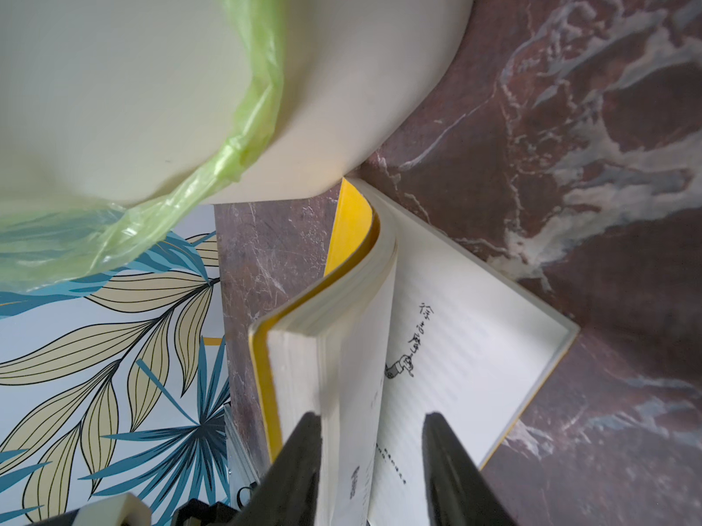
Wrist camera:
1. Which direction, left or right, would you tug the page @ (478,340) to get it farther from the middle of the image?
right
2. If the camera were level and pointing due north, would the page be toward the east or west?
east
